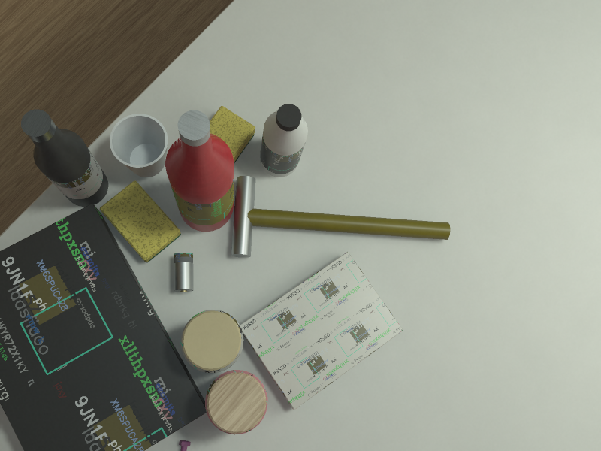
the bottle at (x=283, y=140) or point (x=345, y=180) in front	The bottle at (x=283, y=140)
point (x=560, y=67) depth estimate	39.2 in
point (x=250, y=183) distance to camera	34.4 in
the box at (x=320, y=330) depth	32.9 in
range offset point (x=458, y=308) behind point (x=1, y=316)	4.7 in
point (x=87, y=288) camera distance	31.2 in
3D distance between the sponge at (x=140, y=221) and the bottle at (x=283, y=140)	8.9 in
